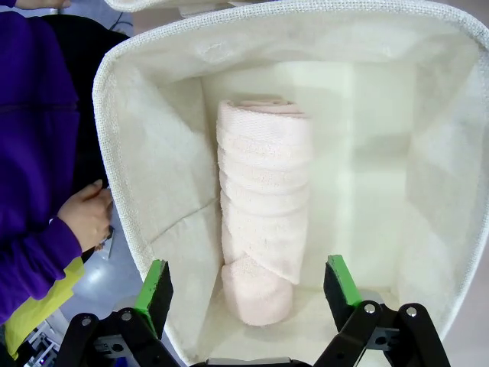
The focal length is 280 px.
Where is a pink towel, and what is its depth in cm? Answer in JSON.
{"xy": [263, 137], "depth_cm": 19.0}
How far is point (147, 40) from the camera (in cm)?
11.7
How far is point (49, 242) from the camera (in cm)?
32.7
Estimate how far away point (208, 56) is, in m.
0.164
